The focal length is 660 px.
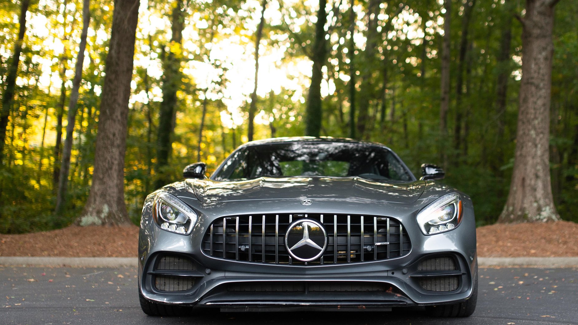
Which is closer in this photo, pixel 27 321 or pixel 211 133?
pixel 27 321

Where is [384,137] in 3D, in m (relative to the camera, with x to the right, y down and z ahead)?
(4.25, -1.10, 28.88)

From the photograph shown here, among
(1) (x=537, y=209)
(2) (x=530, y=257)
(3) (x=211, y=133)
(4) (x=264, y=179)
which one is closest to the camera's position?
(4) (x=264, y=179)

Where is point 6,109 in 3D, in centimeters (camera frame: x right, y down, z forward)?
(-820, -154, 1945)

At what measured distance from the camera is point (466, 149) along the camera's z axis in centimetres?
2852

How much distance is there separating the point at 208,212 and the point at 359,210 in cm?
99

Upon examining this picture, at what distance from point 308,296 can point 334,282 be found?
0.62ft

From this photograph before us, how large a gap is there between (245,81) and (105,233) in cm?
1972

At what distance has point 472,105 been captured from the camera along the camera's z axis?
28822 mm

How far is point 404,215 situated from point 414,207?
0.12m

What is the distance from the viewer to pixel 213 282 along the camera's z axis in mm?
4174

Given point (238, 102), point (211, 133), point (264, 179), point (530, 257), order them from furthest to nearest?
1. point (211, 133)
2. point (238, 102)
3. point (530, 257)
4. point (264, 179)

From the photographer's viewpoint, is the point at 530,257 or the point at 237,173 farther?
the point at 530,257

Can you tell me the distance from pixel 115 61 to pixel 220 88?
516 inches

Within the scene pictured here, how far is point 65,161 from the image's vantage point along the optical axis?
17822mm

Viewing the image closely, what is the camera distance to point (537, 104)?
13.0 m

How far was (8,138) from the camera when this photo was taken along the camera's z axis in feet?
69.2

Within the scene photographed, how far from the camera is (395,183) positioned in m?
5.11

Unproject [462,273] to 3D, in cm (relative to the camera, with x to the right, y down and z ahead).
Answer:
(115, 73, 427)

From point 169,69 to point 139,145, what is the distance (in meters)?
2.86

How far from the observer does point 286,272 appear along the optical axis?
4124 mm

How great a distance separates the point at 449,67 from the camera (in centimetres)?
2503

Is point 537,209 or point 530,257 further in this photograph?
point 537,209
